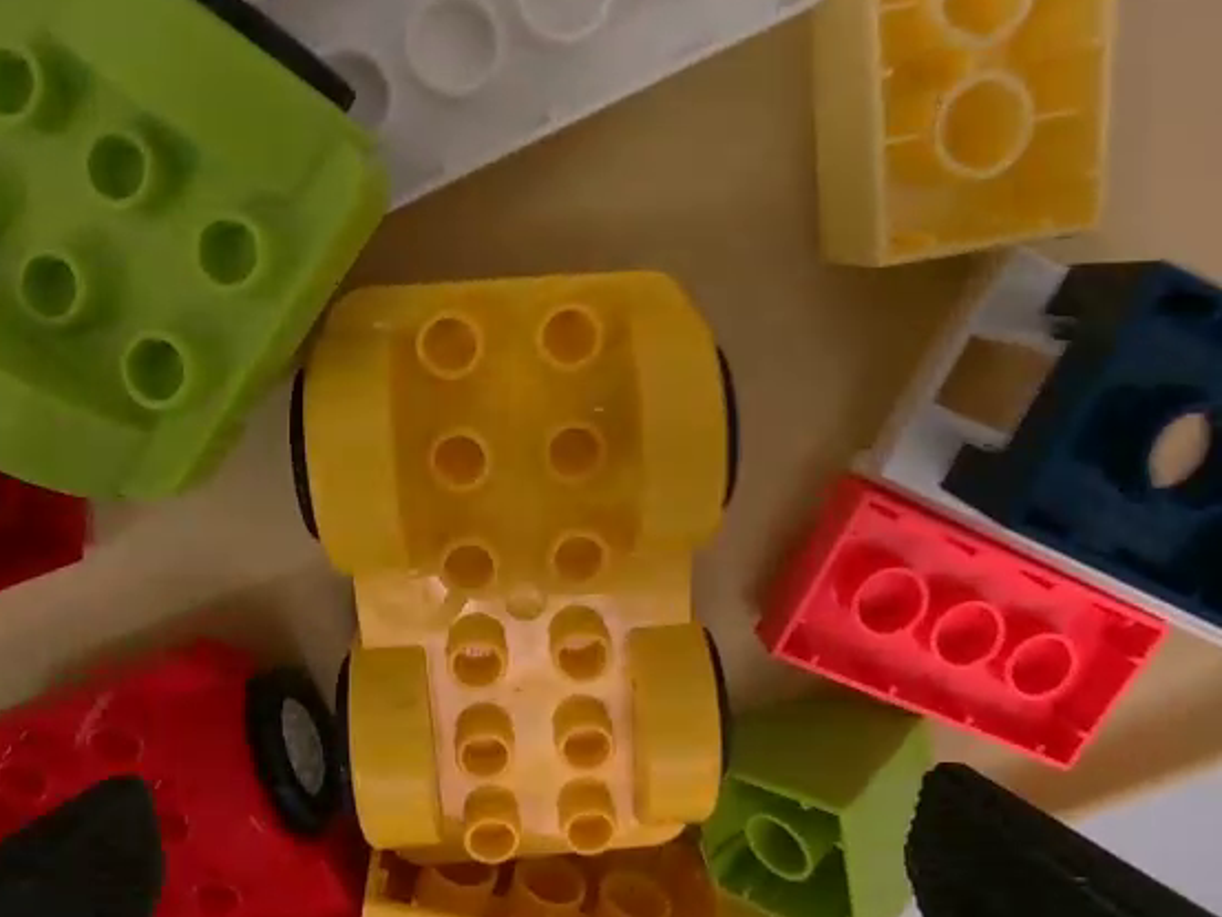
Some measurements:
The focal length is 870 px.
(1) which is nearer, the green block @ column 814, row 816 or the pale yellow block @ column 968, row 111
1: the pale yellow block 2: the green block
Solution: 1
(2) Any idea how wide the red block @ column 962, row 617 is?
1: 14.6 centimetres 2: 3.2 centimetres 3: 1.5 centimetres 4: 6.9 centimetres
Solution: 2
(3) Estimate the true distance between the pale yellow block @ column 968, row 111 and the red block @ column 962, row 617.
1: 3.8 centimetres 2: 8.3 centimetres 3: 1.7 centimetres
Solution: 2
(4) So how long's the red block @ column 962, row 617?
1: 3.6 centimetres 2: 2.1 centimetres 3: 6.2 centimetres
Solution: 3
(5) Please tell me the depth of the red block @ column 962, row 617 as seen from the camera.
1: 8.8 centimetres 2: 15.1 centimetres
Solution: 2
